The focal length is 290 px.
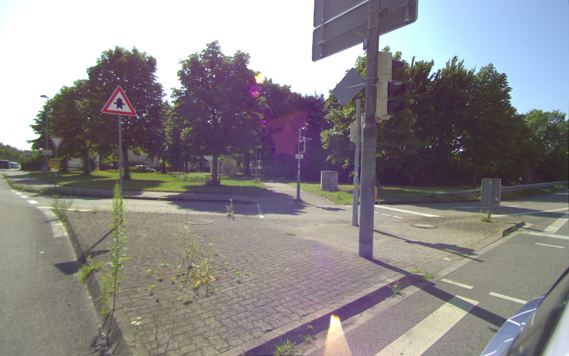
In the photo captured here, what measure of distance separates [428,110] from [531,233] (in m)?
22.9

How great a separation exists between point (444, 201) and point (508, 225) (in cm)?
850

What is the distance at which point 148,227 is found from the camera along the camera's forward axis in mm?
7370

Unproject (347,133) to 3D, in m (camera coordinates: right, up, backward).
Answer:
(4.61, 2.76, -20.46)

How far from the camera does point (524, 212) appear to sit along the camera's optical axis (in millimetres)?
11166

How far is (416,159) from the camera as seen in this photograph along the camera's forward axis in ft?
87.2

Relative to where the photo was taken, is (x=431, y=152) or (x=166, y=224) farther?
(x=431, y=152)

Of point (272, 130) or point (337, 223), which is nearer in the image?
point (337, 223)

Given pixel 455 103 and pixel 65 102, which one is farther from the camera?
pixel 65 102

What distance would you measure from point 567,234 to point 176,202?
13678mm

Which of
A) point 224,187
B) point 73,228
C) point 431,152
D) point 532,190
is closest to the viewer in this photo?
point 73,228

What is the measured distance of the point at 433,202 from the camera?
1561 centimetres

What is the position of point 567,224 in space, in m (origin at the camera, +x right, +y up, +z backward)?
(8.43, -1.41, -8.65)

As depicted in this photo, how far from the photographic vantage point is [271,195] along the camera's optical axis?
1720cm

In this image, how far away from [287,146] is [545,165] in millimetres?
37837

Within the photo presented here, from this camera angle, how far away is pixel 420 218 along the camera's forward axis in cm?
945

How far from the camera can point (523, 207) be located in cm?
1325

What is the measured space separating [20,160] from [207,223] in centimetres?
6306

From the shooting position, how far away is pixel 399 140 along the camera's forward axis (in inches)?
744

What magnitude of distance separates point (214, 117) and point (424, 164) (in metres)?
19.0

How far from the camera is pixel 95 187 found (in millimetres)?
19433

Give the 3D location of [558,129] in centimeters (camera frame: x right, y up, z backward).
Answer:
(3818, 598, -4046)

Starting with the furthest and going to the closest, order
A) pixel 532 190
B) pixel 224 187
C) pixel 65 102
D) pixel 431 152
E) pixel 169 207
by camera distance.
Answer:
pixel 65 102
pixel 431 152
pixel 532 190
pixel 224 187
pixel 169 207
